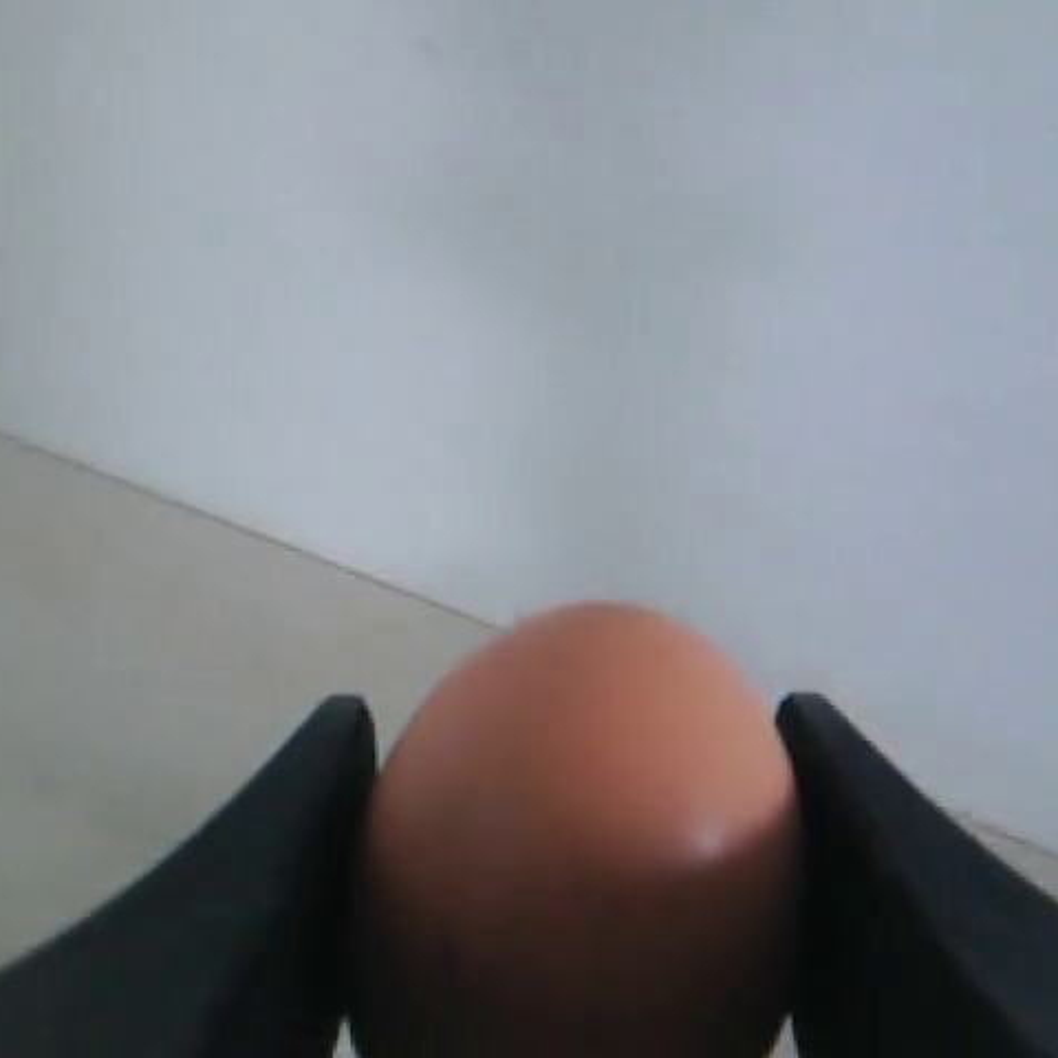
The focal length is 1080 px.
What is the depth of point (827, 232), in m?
0.403
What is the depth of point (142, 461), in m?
0.649
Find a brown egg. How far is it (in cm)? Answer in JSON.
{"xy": [576, 869], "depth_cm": 8.5}
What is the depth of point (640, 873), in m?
0.086
